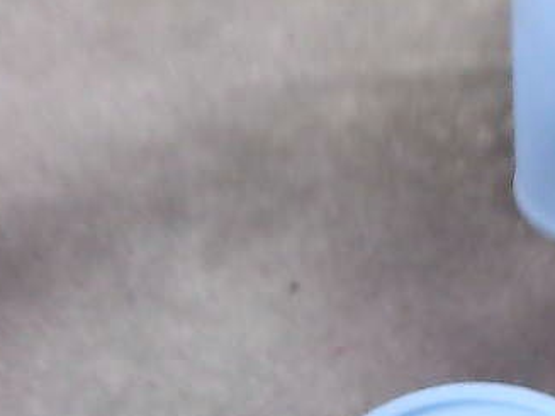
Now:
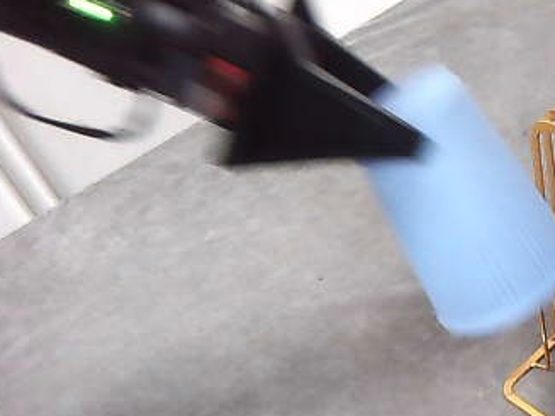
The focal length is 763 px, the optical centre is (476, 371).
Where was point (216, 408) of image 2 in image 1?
[125, 215]
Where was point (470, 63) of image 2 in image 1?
out of view
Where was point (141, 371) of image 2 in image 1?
[24, 153]
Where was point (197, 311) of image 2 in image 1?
[111, 74]
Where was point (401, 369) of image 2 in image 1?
[402, 179]
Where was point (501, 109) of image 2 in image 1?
out of view
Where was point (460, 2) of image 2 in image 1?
out of view
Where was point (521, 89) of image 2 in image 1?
out of view
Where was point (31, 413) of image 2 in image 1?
out of view
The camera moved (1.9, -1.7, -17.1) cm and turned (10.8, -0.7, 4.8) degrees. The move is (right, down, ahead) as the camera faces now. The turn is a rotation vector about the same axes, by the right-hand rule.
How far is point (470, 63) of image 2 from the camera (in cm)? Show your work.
Same point in image 1: out of view, so can't triangulate
Depth by eye ~ 82.7 cm
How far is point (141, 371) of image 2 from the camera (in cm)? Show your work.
Same point in image 1: (24, 153)
Lens distortion: small
Without the rotation = (24, 153) rotated by (-10.8, 0.7, -4.8) degrees = (40, 339)
Shift in x = 40 - 141 = -101 px
Pixels from centre = 40 - 476 = -436 px
Depth = (focal length * move right - pixels from centre * move ahead) / shift = (763 * 1.9 - (-436) * (-17.1)) / (-101) = (1449.7 - 7455.6) / (-101) = -6005.9 / (-101) = 59.5 cm
